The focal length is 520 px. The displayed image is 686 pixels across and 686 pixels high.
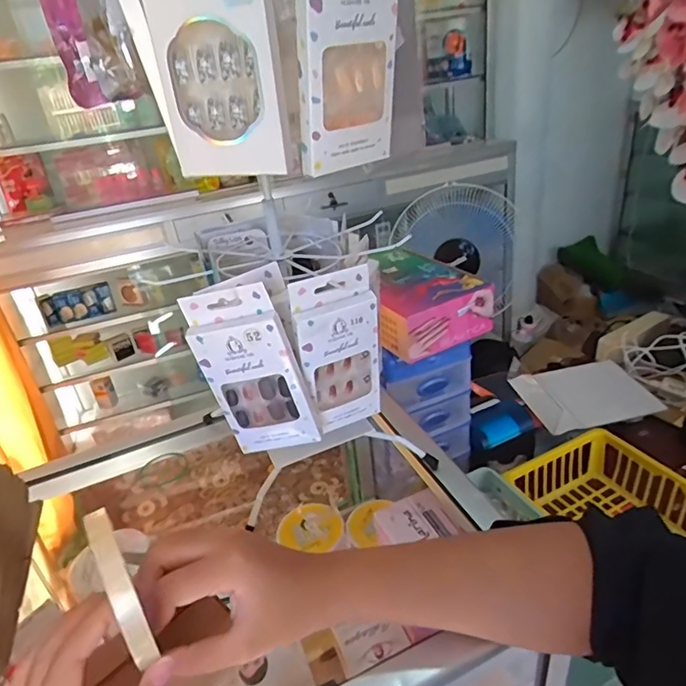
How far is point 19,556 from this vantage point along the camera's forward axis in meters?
0.461

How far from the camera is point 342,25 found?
0.303m

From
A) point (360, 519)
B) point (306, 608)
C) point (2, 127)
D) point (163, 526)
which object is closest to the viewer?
point (306, 608)

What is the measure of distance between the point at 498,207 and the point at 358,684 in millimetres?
1296

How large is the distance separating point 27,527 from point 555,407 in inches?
28.68

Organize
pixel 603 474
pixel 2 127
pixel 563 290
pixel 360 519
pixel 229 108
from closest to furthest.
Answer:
pixel 229 108
pixel 360 519
pixel 603 474
pixel 2 127
pixel 563 290

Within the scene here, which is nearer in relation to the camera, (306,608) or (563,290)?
(306,608)

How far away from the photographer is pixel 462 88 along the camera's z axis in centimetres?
215.1

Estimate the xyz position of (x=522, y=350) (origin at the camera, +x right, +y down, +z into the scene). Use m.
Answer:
(0.687, 0.028, 2.009)

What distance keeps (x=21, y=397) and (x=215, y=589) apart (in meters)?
1.500

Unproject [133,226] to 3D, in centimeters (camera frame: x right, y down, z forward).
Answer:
(-67.0, -37.3, 167.6)

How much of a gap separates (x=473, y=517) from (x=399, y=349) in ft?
0.796

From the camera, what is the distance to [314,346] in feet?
1.327

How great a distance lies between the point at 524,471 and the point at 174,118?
63.5cm

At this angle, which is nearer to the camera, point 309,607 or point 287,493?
point 309,607

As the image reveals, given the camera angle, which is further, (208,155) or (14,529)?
(14,529)

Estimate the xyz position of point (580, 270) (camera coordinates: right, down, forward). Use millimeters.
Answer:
(1172, -358, 2583)

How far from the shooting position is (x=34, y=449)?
156.2cm

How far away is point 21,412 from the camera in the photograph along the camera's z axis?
153.0cm

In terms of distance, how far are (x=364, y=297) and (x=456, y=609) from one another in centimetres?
23.3

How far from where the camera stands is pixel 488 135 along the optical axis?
82.85 inches

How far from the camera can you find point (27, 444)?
1534 millimetres

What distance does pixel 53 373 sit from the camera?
6.581ft
